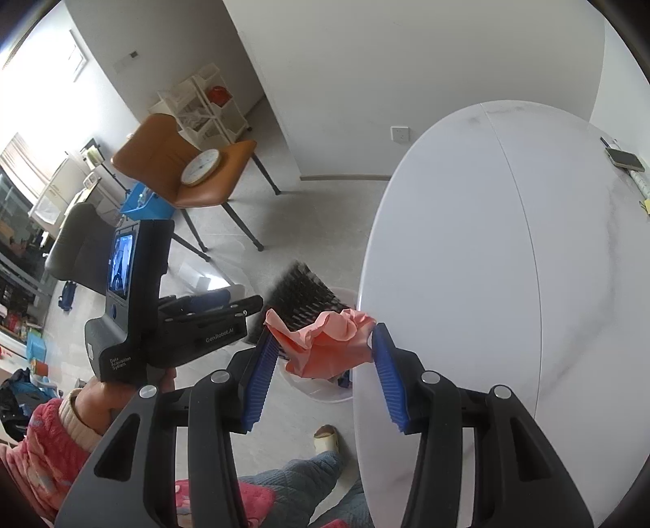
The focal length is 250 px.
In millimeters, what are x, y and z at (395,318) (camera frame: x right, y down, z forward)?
(84, 60, 282)

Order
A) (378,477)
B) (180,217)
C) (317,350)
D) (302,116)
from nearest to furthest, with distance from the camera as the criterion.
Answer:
1. (317,350)
2. (378,477)
3. (302,116)
4. (180,217)

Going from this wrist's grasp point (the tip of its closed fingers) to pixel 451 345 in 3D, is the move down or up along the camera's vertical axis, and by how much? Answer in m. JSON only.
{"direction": "down", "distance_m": 0.052}

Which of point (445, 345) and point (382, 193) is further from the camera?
point (382, 193)

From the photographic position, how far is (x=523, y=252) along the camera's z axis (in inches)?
10.62

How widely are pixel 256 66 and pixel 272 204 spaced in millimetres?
861

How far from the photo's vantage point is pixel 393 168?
1.312 metres

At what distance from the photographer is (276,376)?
1.038m

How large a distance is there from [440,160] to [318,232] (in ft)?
3.241

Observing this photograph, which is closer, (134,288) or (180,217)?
(134,288)

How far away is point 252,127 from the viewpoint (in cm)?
217.3

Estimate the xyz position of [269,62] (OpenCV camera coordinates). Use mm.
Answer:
(-248, -931, 837)

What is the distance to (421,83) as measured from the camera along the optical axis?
0.790 m

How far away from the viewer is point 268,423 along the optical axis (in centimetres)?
94.3

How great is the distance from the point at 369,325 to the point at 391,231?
240 mm

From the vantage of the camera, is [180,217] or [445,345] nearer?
[445,345]

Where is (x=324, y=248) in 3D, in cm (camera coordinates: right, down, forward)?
(0.2, -9.4, 128.3)

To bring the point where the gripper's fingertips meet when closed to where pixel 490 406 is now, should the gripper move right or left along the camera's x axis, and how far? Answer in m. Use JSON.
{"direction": "right", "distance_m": 0.054}

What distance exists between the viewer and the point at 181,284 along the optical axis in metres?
1.441

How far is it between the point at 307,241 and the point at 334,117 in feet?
2.194

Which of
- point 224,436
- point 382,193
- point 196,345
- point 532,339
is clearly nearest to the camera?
point 224,436

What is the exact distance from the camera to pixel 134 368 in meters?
0.116

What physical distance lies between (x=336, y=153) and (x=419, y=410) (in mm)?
1428

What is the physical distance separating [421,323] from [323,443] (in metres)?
0.821

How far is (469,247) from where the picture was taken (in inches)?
11.66

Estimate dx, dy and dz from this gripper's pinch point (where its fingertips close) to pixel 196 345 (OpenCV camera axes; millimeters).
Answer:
(-91, 18, 24)

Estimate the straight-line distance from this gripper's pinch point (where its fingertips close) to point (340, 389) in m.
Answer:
0.522
